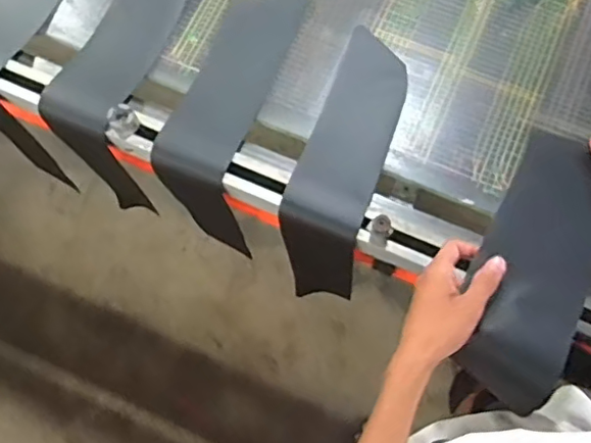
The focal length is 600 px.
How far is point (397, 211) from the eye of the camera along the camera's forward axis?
0.844 metres

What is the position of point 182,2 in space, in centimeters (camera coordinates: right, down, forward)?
(-17.9, -34.7, 94.9)

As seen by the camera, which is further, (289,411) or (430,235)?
(289,411)

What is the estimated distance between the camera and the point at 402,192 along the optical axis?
91.0cm

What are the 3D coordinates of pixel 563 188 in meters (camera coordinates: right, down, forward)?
(0.292, -0.036, 0.643)

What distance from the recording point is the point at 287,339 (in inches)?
60.59

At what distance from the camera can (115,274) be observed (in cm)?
161.2

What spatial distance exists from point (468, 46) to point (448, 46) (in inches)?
1.26

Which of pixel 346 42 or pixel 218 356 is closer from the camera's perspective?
pixel 346 42

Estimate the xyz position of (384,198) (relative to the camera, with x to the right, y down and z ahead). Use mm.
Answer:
(127, -33, 853)

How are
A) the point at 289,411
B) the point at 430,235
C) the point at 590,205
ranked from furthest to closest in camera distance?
the point at 289,411 → the point at 430,235 → the point at 590,205

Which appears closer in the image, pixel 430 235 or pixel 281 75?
pixel 430 235

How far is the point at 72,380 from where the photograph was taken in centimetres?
152.1

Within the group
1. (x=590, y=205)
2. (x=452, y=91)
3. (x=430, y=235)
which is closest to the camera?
(x=590, y=205)

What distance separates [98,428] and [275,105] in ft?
3.296

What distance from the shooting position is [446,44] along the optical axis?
0.924 metres

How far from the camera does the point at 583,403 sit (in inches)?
25.67

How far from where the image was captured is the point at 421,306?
570 millimetres

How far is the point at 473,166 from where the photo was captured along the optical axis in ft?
2.880

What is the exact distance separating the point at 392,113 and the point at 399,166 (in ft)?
0.273

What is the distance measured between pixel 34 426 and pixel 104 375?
0.675 feet

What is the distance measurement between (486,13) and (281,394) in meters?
1.024
